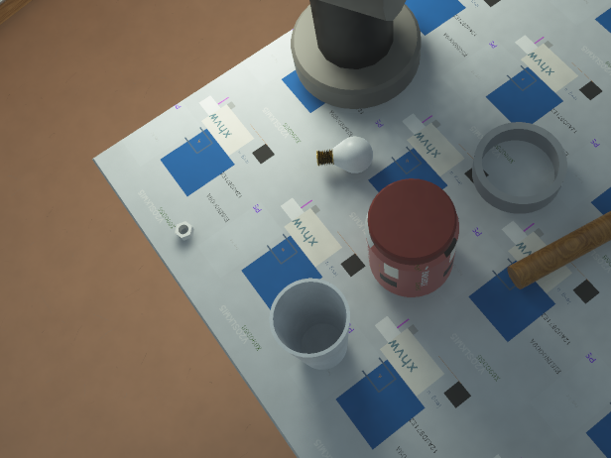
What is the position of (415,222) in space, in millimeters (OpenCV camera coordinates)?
(93, -5, 604)

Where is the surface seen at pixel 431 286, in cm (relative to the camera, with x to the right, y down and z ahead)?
(11.8, 5.3, 66.0)

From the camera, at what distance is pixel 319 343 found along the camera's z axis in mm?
678

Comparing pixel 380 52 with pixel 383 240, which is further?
pixel 380 52

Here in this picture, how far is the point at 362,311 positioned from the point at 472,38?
0.336 meters

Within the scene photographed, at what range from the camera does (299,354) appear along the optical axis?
57.5 cm

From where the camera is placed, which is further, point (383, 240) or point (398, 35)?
point (398, 35)

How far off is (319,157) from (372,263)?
13.5cm

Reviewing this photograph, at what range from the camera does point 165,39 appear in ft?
5.330

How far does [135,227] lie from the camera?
1458 mm

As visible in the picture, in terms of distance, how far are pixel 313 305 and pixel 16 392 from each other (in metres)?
0.926

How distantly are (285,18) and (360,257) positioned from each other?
3.384ft

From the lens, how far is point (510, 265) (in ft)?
2.252

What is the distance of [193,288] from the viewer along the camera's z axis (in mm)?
719

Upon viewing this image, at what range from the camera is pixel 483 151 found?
70.9 centimetres

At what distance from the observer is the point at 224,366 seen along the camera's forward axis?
4.357ft

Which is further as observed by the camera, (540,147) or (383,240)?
(540,147)

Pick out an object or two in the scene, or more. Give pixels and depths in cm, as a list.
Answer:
- jar [412, 237]: 59.9 cm
- bulb [348, 155]: 71.5 cm
- cup [311, 322]: 67.7 cm
